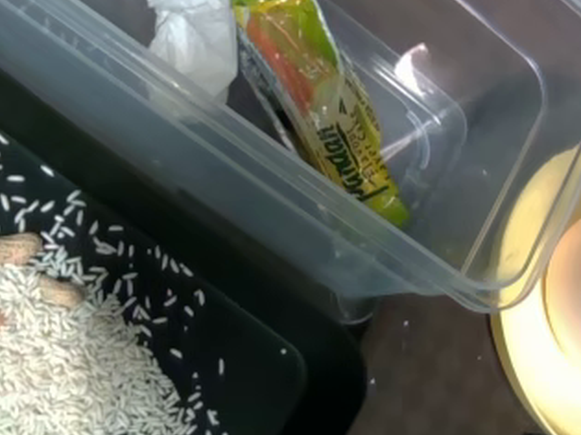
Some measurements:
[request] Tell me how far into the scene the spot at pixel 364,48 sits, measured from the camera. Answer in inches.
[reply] The depth is 12.5in.
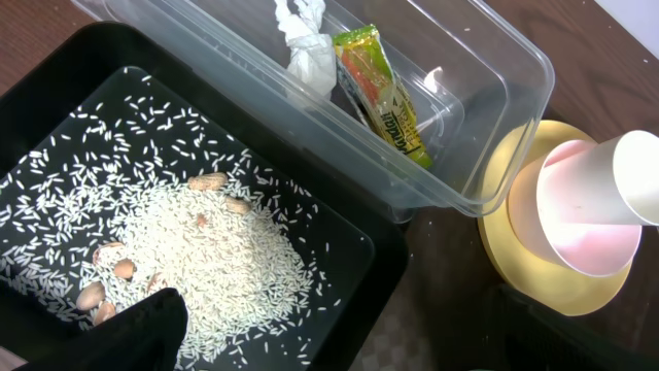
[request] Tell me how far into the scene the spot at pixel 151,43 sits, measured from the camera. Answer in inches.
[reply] The depth is 8.7in.
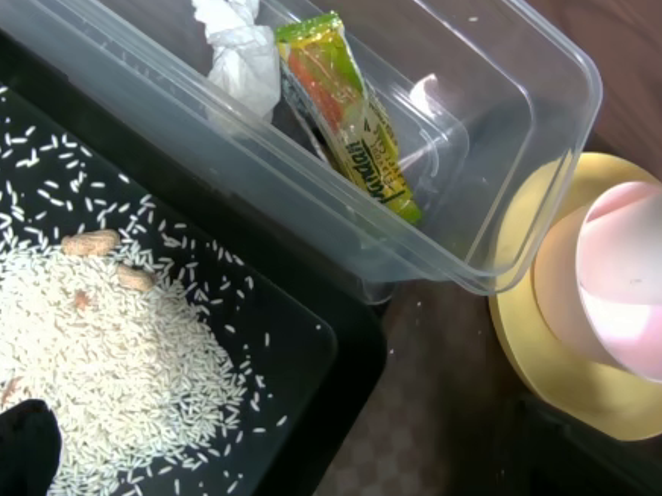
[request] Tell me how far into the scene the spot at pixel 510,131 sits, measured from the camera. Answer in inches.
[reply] The depth is 11.0in.
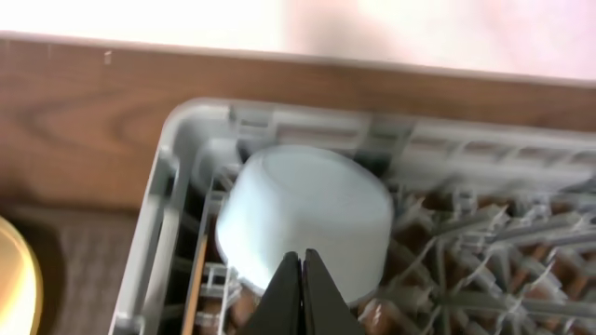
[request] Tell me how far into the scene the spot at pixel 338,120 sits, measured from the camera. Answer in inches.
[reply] The depth is 8.0in.
